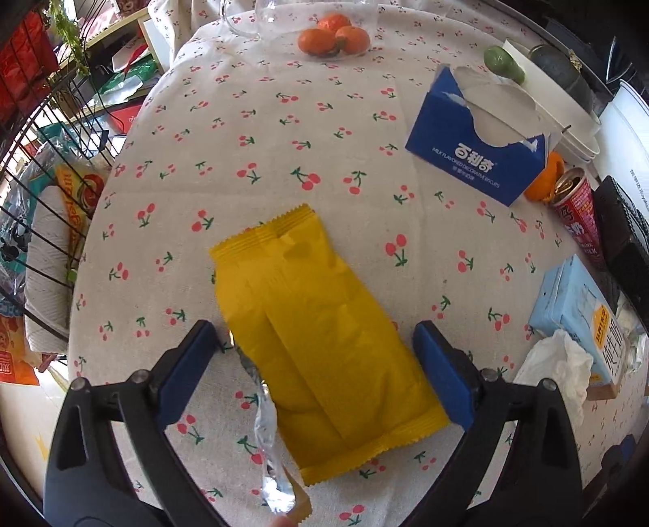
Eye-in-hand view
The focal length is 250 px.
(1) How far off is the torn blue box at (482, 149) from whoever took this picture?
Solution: 11.5 centimetres
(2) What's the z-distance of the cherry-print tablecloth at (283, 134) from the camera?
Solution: 15.5 centimetres
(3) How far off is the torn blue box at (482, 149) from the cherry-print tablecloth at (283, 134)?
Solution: 13.0 centimetres
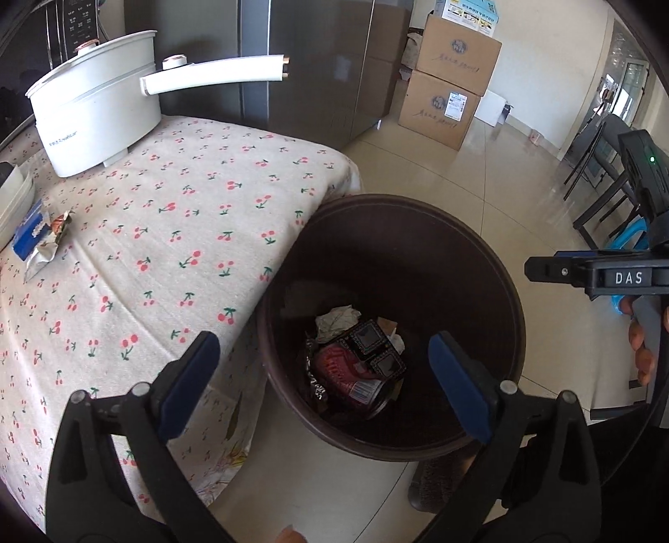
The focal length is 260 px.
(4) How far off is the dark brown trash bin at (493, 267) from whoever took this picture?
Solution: 24.1 centimetres
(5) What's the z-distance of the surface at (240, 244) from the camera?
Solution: 18.0 centimetres
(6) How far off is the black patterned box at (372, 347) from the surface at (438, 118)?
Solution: 107.0 centimetres
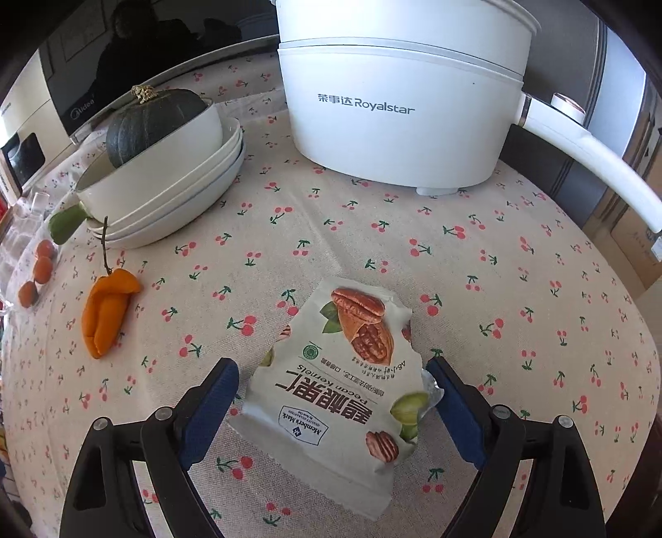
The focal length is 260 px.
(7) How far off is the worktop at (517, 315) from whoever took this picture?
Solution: 12.6 centimetres
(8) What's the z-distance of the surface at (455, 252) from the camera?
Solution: 15.4 centimetres
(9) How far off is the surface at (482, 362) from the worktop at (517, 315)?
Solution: 4.3 centimetres
